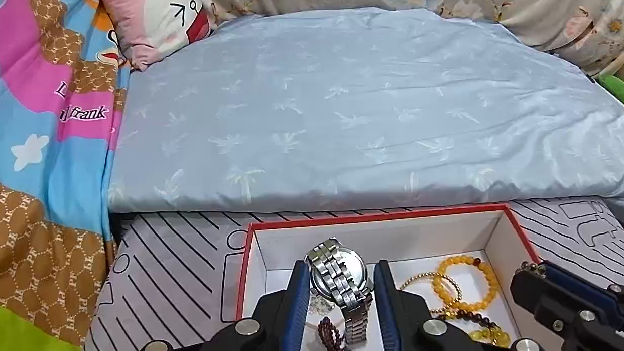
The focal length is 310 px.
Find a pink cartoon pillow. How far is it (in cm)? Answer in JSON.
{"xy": [159, 7], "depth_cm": 58.4}
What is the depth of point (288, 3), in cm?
86.6
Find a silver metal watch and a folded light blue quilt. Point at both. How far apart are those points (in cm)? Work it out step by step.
Silver metal watch: at (342, 281), depth: about 12.1 cm
Folded light blue quilt: at (365, 113), depth: about 43.0 cm
Offset across the image: about 14.8 cm
Depth offset = 43.0 - 12.1 = 30.9 cm
Distance = sqrt(offset across the image^2 + depth offset^2) = sqrt(14.8^2 + 30.9^2) = 34.3 cm
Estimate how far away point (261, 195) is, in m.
0.308
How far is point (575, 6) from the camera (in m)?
0.712
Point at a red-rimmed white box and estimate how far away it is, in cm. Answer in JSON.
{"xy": [505, 233], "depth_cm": 25.4}
